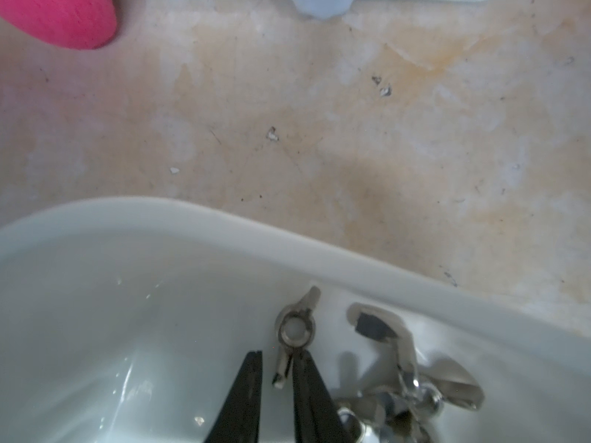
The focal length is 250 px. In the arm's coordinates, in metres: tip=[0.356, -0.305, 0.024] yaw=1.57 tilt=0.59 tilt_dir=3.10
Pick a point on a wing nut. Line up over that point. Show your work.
Wing nut: pixel (293, 331)
Where the gripper would land: (284, 362)
Gap right in the image ≈ 0.004 m
Gap up in the image ≈ 0.009 m
Image right, in the arm's axes = (cos(yaw), sin(yaw)) = (cos(1.57), sin(1.57)) = (0.001, 1.000)
Image up, in the arm's axes = (-sin(yaw), cos(yaw)) = (-1.000, 0.001)
Move = gap right · image right + gap up · image up = 0.004 · (0.001, 1.000) + 0.009 · (-1.000, 0.001) = (-0.009, 0.004) m
Target = tip + move = (0.356, -0.305) + (-0.009, 0.004) = (0.347, -0.301) m
Distance to move = √((-0.009)² + 0.004²) = 0.010 m
Lined up before the move (within 0.02 m)? 0.010 < 0.02, so yes
